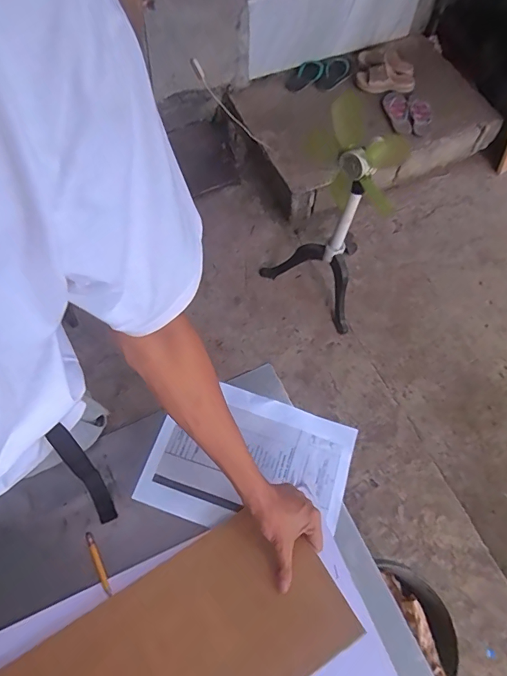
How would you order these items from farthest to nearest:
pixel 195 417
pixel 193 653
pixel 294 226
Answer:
pixel 294 226
pixel 193 653
pixel 195 417

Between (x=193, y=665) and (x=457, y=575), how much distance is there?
1.063 meters

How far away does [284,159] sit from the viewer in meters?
1.705

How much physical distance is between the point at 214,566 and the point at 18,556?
11.07 inches

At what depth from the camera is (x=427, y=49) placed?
2.113 m

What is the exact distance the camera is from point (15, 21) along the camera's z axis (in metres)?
0.178

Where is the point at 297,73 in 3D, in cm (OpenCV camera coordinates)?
(19.8, -118.6, 191.6)

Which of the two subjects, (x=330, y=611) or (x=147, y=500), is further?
(x=147, y=500)

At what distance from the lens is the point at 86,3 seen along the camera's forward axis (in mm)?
198

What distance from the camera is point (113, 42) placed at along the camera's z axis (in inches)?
8.46

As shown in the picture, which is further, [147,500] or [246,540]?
[147,500]

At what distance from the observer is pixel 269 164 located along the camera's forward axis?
1794 mm

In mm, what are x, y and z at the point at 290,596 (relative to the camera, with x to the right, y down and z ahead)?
(45, 315, 519)

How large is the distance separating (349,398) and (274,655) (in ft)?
3.422

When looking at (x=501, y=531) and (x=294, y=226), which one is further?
(x=294, y=226)

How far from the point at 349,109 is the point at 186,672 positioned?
1.167 metres

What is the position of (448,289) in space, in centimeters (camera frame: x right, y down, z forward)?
(79.0, -19.4, 172.7)

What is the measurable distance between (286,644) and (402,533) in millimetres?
945

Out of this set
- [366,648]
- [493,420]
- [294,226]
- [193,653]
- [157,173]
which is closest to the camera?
[157,173]

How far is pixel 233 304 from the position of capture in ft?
5.258

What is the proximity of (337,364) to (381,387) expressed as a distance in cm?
17.0

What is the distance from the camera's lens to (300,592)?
518mm

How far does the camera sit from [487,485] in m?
1.384
